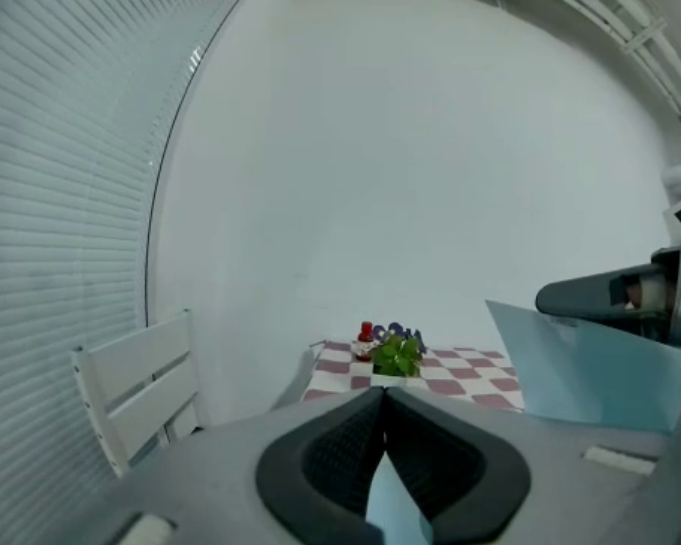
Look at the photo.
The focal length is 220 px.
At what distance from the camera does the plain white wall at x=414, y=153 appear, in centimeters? 68.2 centimeters
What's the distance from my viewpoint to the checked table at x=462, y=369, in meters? 0.523 meters
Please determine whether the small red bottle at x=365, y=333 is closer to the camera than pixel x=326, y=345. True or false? true
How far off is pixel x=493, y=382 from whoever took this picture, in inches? 17.2 inches
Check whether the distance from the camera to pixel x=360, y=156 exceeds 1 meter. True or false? false
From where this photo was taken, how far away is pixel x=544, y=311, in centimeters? 14.0 centimeters
